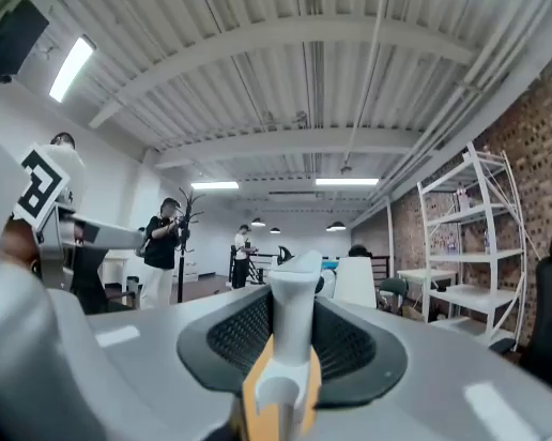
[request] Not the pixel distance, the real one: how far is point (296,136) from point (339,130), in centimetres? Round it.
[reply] 65 centimetres
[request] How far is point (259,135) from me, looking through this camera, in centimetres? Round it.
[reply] 237 centimetres
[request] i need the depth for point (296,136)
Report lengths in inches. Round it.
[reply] 87 inches
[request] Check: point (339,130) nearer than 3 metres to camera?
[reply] yes
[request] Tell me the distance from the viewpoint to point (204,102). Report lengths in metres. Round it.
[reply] 1.79 metres
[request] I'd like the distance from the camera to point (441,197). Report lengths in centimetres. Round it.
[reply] 169 centimetres
